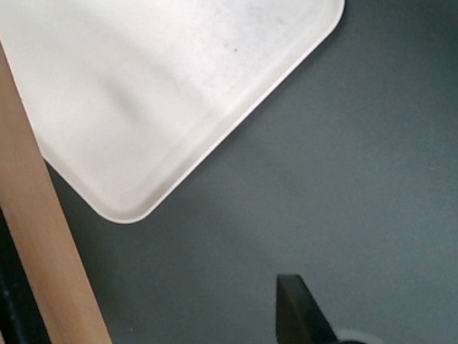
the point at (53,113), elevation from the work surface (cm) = 0.0
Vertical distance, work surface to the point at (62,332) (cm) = 20.8
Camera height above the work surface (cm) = 37.8
